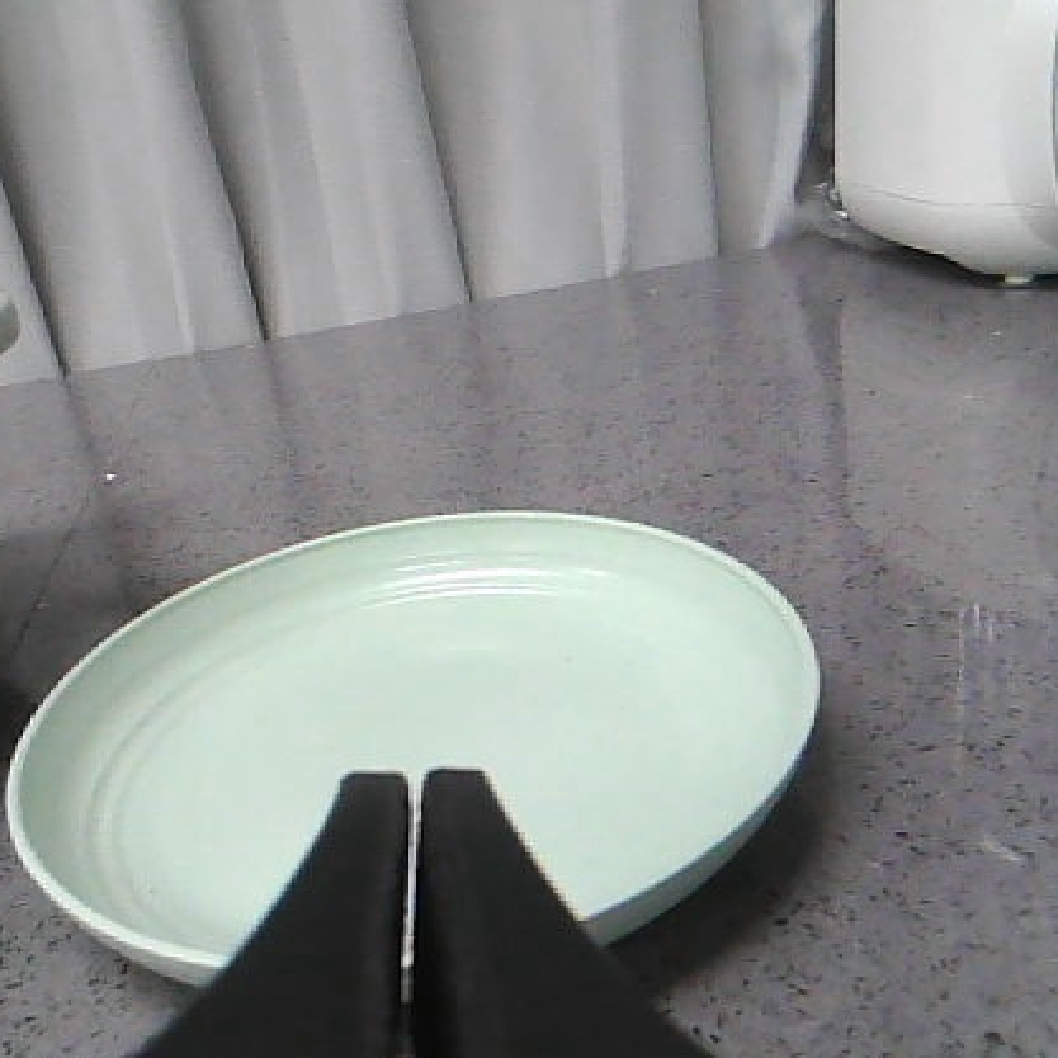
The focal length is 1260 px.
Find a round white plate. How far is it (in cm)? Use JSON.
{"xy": [600, 663], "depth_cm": 34.8}
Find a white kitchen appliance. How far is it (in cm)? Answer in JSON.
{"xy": [1033, 125], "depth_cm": 55.1}
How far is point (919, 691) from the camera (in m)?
0.329
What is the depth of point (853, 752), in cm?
30.9
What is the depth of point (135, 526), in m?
0.529
